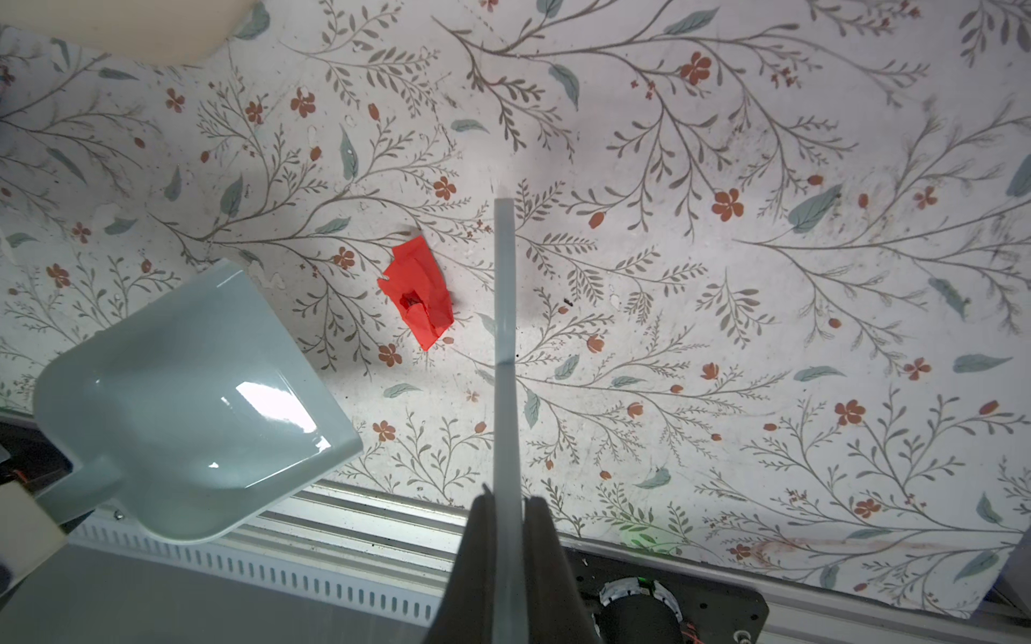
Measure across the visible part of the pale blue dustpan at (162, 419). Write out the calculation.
Real size ≈ 12.5 cm
Edge pixels: (106, 329), (230, 529)
Apparent size = √((230 - 106)² + (529 - 329)²) = 235 px
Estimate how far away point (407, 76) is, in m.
0.226
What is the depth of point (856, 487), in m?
0.262
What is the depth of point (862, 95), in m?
0.202
